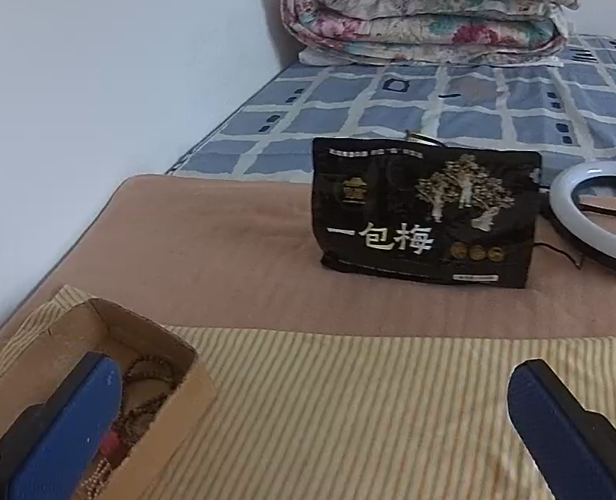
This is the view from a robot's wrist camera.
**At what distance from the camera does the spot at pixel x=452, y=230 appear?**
approx. 45.5 centimeters

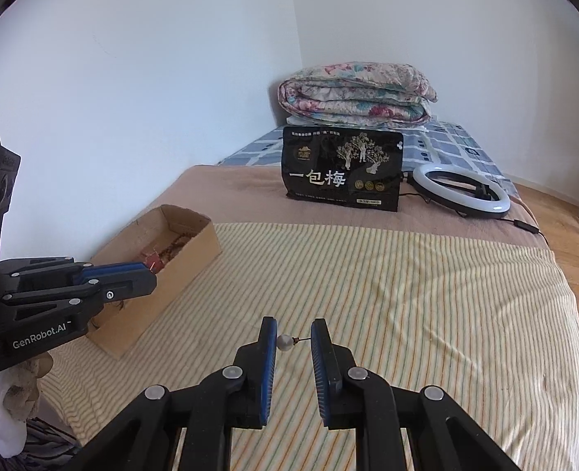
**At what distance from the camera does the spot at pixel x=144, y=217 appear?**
approx. 43.2 centimeters

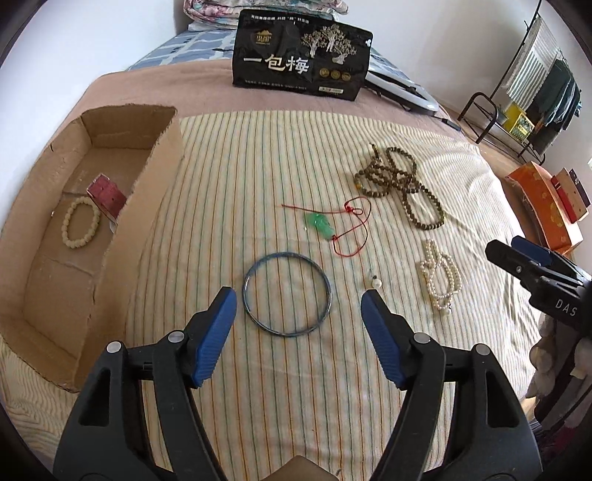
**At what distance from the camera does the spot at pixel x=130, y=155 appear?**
approx. 20.6 centimeters

